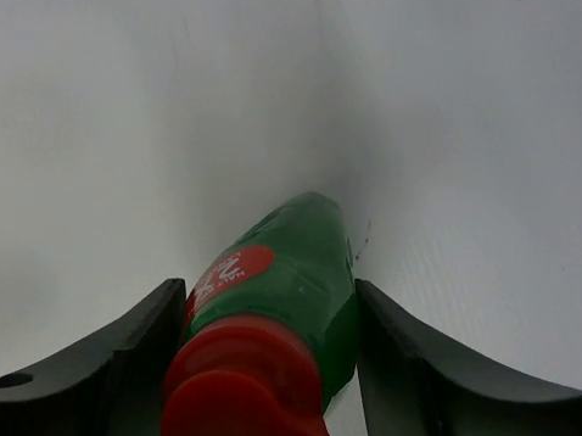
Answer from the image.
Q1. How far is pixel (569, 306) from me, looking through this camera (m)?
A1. I'd estimate 0.267 metres.

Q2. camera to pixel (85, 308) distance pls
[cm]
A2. That's 28.1 centimetres.

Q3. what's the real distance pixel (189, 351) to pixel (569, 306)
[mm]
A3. 248 millimetres or so.

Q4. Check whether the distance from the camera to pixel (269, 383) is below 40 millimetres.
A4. no

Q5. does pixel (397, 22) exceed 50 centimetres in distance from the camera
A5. no

